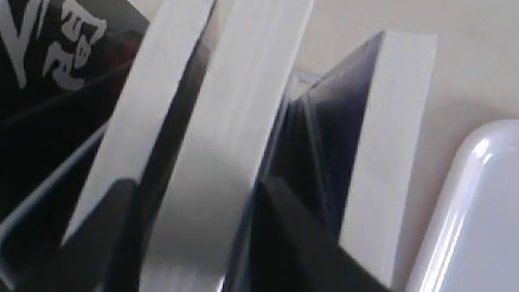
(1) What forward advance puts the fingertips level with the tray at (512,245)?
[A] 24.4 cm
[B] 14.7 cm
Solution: [B]
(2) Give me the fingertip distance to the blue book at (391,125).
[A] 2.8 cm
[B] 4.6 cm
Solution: [B]
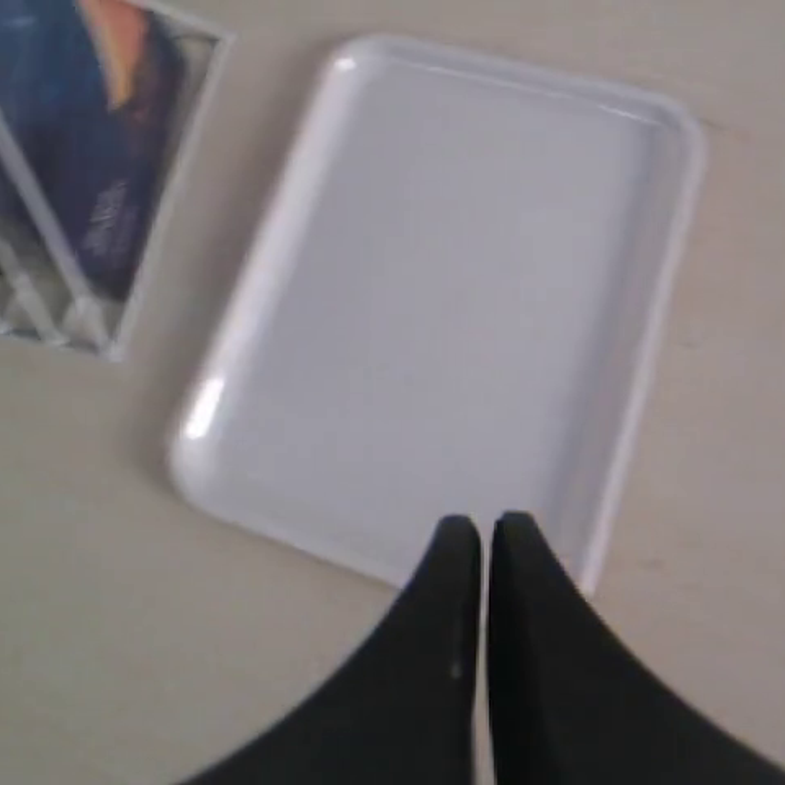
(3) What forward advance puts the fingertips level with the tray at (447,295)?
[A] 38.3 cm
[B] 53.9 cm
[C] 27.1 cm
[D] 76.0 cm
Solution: [C]
